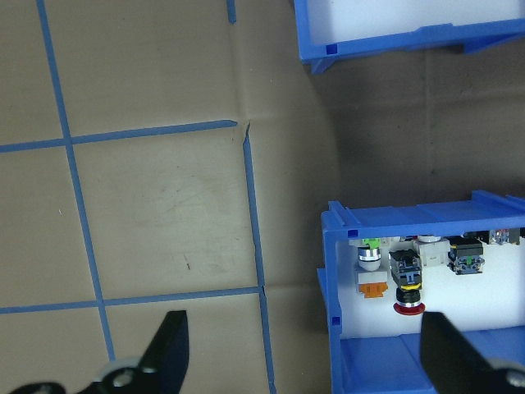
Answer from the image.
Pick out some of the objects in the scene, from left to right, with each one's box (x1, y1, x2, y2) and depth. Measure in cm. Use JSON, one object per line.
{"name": "blue plastic bin", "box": [294, 0, 525, 74], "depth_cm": 35.0}
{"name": "blue plastic bin", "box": [318, 190, 525, 394], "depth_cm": 46.3}

